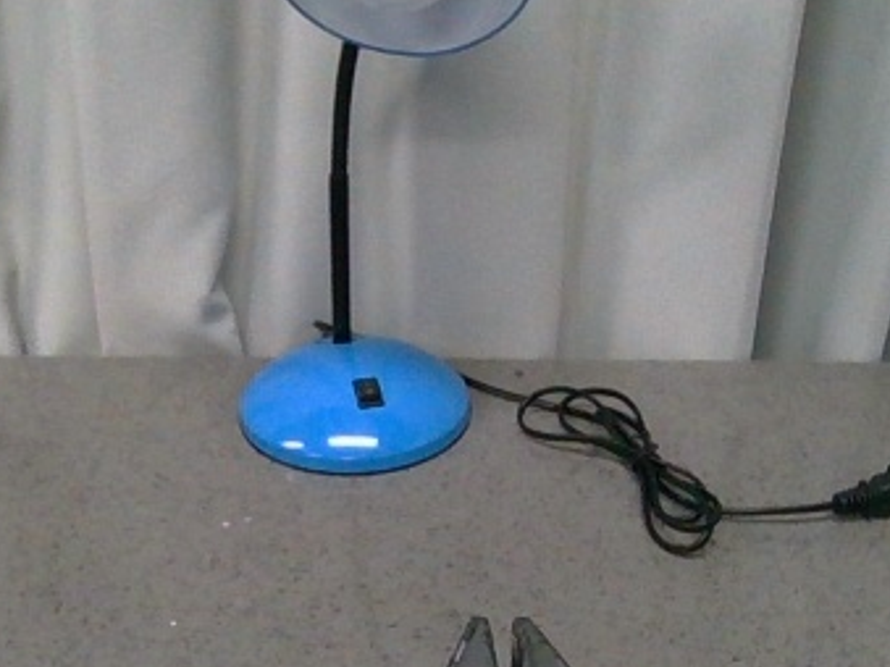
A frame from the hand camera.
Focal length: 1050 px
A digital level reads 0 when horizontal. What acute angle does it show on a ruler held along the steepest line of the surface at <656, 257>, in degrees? 88
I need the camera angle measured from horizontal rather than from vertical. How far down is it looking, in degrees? 26
